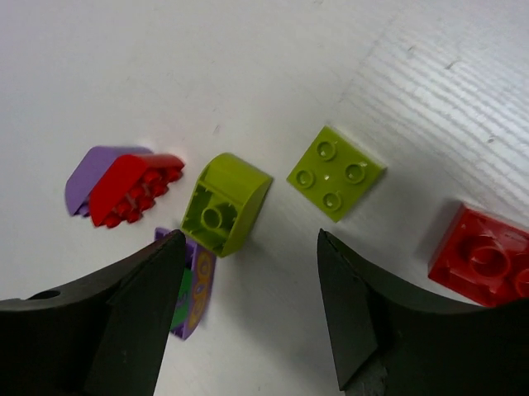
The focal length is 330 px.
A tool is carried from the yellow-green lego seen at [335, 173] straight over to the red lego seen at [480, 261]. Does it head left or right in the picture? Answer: Right.
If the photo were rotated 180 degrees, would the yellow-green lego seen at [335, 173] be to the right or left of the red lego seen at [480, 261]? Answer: Right.
